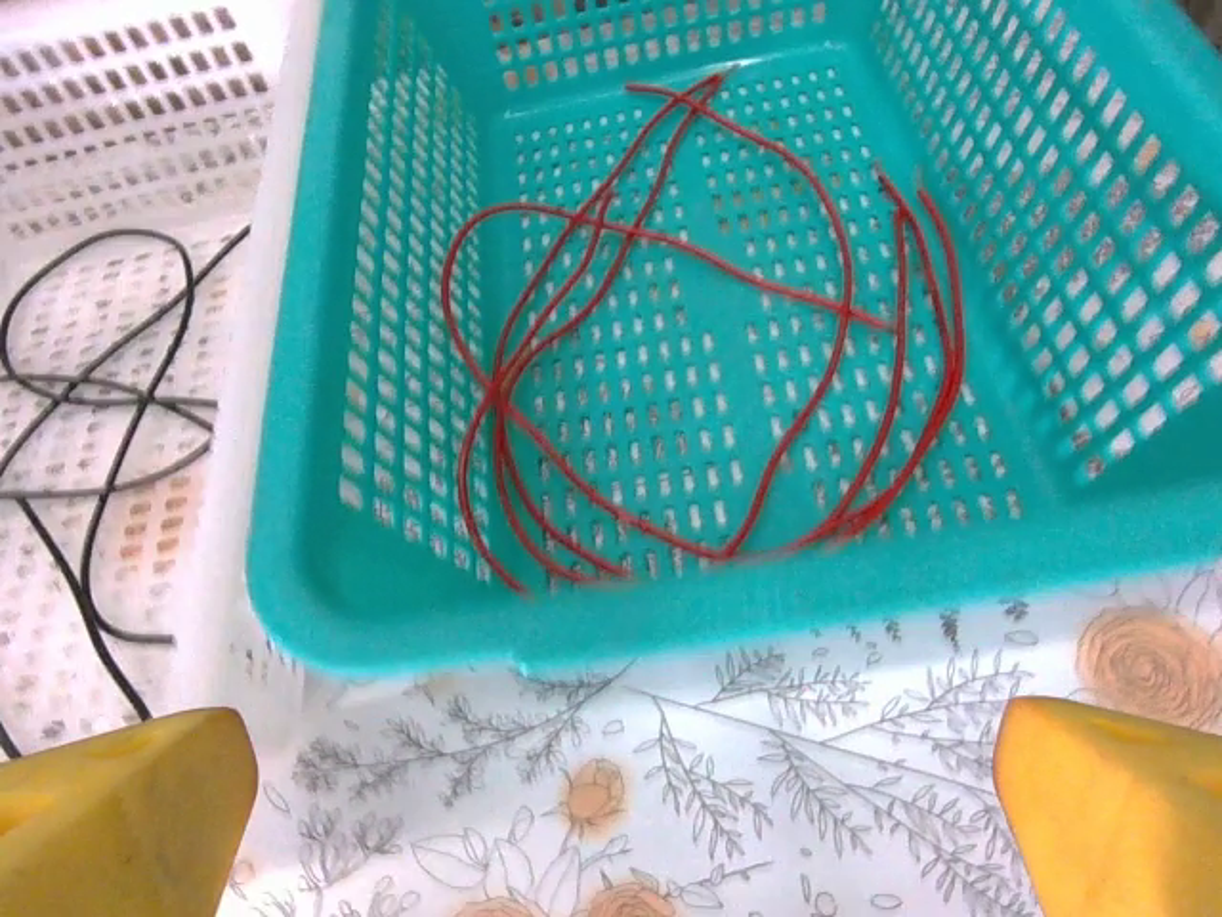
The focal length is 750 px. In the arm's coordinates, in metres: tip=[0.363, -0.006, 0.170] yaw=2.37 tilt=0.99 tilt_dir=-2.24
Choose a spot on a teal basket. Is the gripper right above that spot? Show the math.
Teal basket: pixel (575, 621)
Spot straight below the gripper: (705, 833)
Offset right in the image ≈ -0.017 m
Offset up in the image ≈ 0.032 m
Image right, in the arm's axes = (cos(yaw), sin(yaw)) = (cos(2.37), sin(2.37)) = (-0.717, 0.697)
Image up, in the arm's axes = (-sin(yaw), cos(yaw)) = (-0.697, -0.717)
Move = offset right × image right + offset up × image up = -0.017 × (-0.717, 0.697) + 0.032 × (-0.697, -0.717) = (-0.010, -0.035) m
New position = tip + move = (0.363, -0.006) + (-0.010, -0.035) = (0.353, -0.041) m
Distance to move = √((-0.010)² + (-0.035)²) = 0.036 m
Lined up (within 0.02 m)? 0.036 ≥ 0.02, so no
